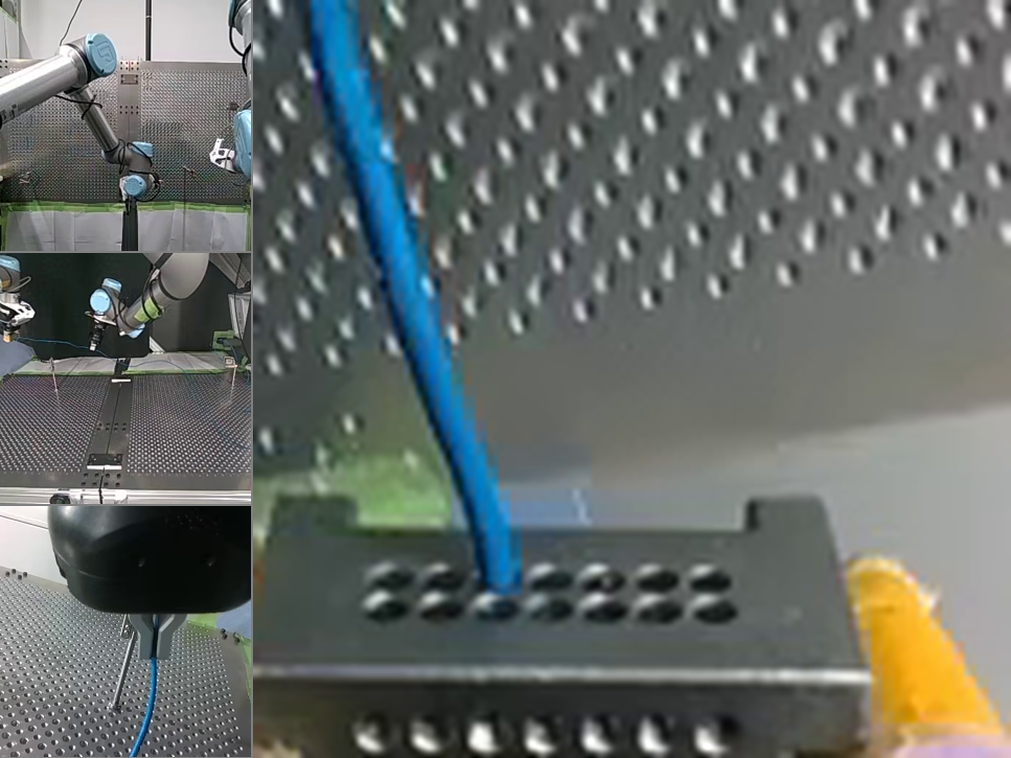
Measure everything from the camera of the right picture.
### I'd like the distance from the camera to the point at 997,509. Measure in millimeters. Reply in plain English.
From where the picture was taken, the point at 997,509 is about 649 mm away.

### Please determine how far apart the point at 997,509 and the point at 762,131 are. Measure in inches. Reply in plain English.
The straight-line distance between the point at 997,509 and the point at 762,131 is 9.7 in.

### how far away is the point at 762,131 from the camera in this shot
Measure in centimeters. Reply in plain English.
The estimated depth of the point at 762,131 from the camera is 45.4 cm.

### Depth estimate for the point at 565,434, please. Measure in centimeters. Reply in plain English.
From the lens, the point at 565,434 is about 54.2 cm away.

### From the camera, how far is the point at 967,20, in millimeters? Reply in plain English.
Along the camera's viewing axis, the point at 967,20 is 425 mm out.

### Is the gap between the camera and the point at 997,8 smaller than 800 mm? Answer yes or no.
Yes

